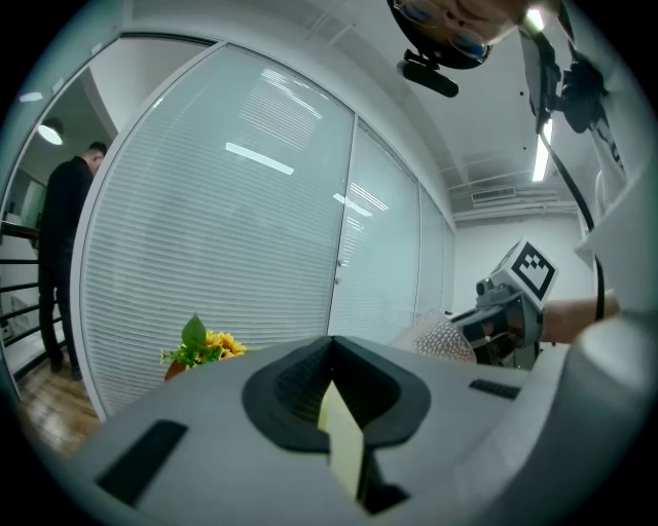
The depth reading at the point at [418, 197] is 143.1 cm.
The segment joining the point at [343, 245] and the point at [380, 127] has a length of 117.3 cm.
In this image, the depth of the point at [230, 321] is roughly 48.4 cm.
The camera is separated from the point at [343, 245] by 79.5 cm.
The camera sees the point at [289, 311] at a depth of 62.1 cm.
